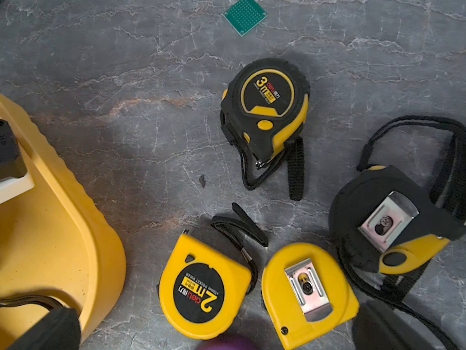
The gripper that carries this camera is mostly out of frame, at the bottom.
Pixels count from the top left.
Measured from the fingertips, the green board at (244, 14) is 25.3cm away.
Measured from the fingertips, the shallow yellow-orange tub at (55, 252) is 21.4cm away.
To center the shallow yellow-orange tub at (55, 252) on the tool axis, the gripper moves 14.0cm left and 9.3cm down.
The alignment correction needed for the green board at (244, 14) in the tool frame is 2.4cm right and 7.7cm up.
